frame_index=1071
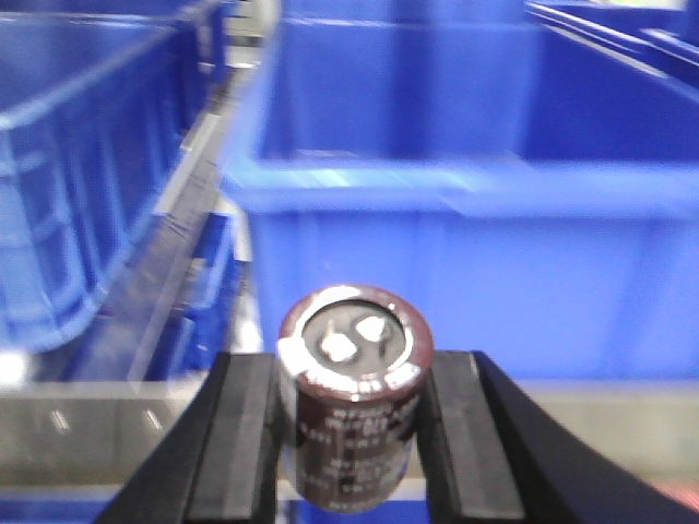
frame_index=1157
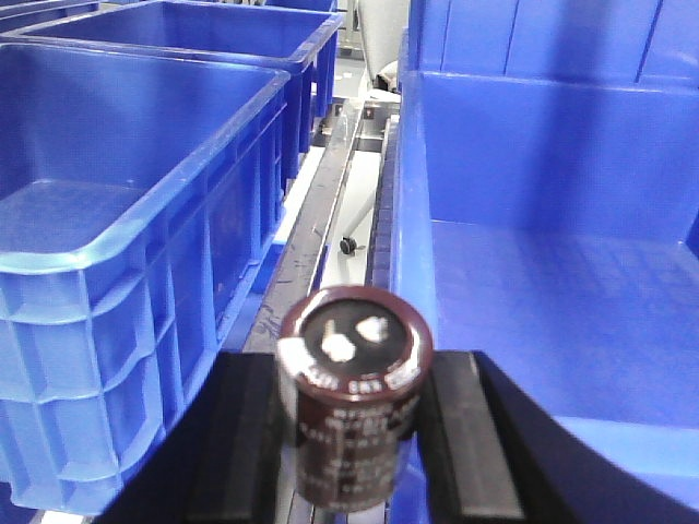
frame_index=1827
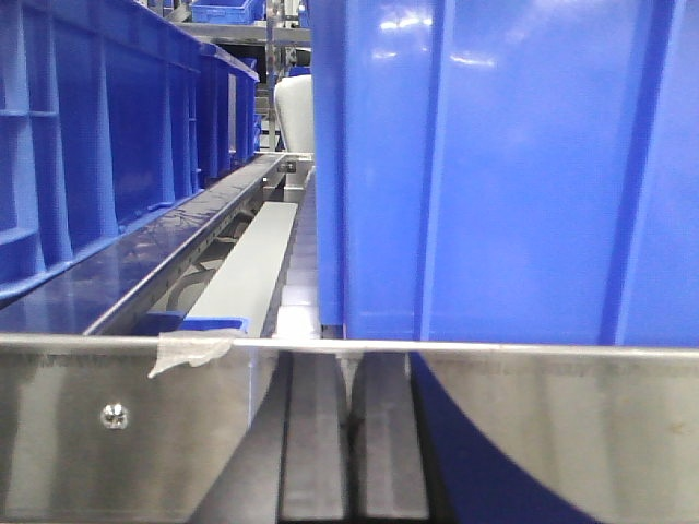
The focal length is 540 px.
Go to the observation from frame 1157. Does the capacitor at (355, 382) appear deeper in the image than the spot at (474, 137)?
No.

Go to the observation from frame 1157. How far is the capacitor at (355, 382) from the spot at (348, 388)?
~0.2 centimeters.

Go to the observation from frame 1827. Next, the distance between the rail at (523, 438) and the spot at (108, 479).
~15.0 centimeters.

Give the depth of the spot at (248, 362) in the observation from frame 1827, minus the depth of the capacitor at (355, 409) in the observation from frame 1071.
10.5 centimeters.

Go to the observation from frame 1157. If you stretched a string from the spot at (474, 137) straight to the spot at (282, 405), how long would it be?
~50.1 centimeters.

